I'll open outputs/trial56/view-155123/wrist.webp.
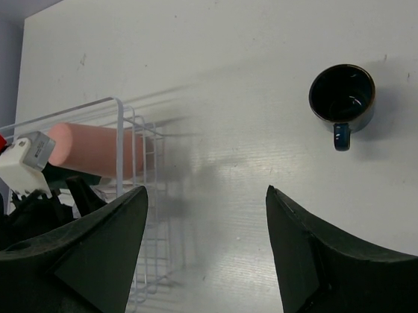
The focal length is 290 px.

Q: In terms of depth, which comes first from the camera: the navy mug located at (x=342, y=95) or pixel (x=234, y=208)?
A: navy mug located at (x=342, y=95)
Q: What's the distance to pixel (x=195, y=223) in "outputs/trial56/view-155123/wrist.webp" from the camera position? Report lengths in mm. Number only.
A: 455
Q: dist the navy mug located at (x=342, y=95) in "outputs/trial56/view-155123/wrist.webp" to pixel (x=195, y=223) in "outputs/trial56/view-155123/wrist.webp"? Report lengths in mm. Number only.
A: 277
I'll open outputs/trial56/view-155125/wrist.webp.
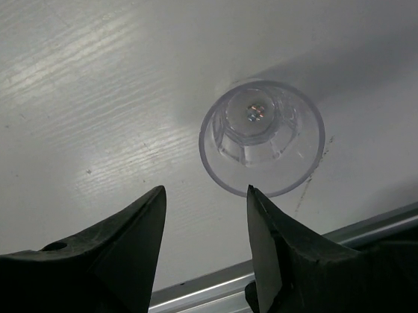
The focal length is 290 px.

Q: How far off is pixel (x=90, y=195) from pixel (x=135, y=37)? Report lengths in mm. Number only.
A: 132
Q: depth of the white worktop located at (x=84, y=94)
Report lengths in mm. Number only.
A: 212
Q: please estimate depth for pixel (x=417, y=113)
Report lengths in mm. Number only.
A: 209
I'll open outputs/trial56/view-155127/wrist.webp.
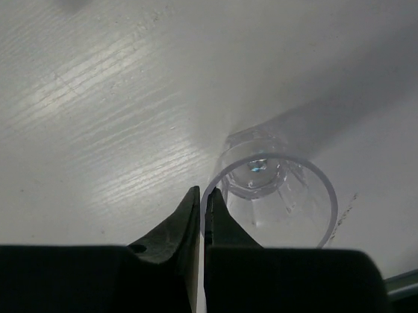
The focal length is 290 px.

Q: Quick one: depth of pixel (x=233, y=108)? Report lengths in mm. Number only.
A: 189
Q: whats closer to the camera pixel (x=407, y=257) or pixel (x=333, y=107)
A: pixel (x=333, y=107)
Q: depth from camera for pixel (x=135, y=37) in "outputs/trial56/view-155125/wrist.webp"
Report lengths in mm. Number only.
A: 196
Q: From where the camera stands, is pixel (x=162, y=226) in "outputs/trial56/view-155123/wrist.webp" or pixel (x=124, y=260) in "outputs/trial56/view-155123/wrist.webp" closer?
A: pixel (x=124, y=260) in "outputs/trial56/view-155123/wrist.webp"
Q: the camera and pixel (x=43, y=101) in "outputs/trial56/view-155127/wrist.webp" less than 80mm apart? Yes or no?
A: no
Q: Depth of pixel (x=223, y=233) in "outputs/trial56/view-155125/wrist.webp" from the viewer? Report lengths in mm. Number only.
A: 257
